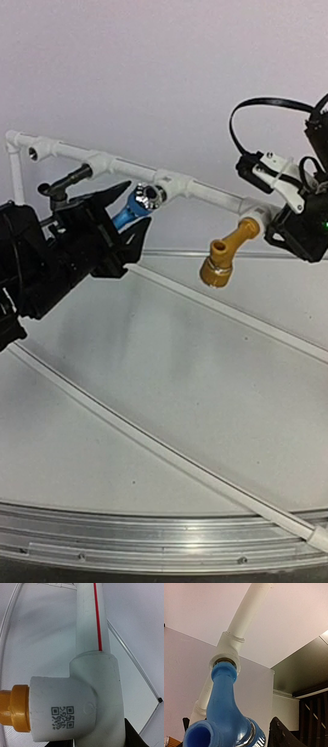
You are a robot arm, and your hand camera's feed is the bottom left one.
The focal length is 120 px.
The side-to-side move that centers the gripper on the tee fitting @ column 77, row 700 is 0.4 in left.
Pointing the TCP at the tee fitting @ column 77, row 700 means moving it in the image up.
